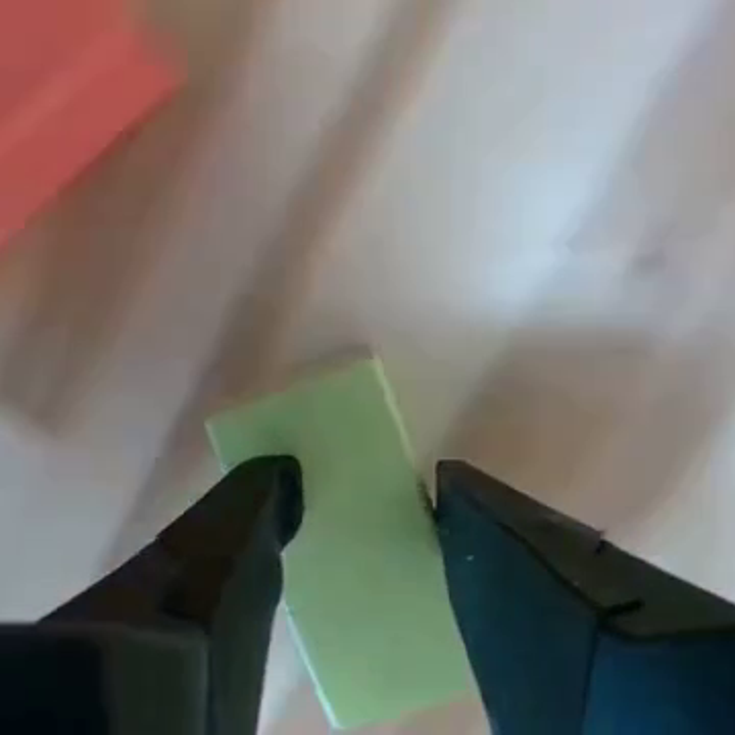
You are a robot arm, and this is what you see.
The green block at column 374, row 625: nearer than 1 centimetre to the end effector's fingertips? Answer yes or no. no
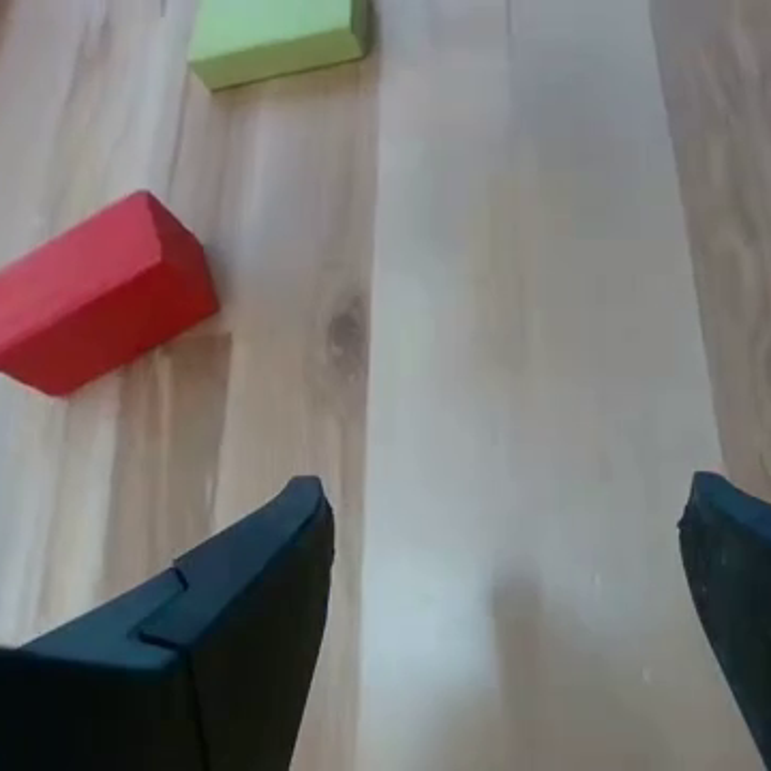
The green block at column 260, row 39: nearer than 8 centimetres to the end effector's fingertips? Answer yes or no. no
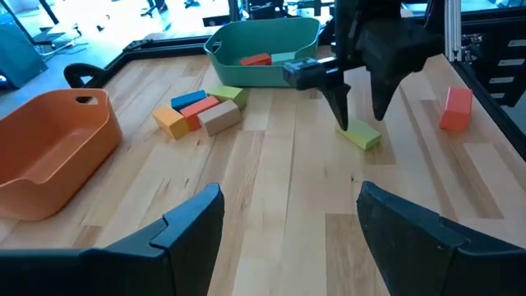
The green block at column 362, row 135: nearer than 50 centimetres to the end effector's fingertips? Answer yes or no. yes
